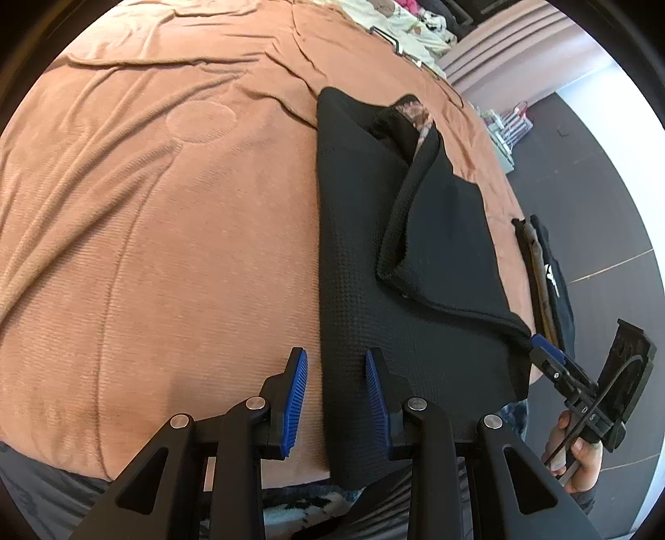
### Between the spot at <273, 273> and the spot at <148, 281>, which is nearer the lens?
The nearer one is the spot at <148, 281>.

### What's the camera depth reading for the pale marking at <548, 275>?
It's 406 millimeters away.

### Has the orange-brown bedspread at <165, 207> got more than 270 millimeters of space between it and the camera? Answer yes or no.
No.

### Tell me the depth offset from the spot at <123, 351> to the spot at <303, 131>.
Something like 105 millimeters.

### am i right that the spot at <397, 381> is further from camera than the spot at <321, 268>
Answer yes or no.
No.

### Is the spot at <333, 308> less than 100 millimeters away from where the picture was taken? Answer yes or no.
No.

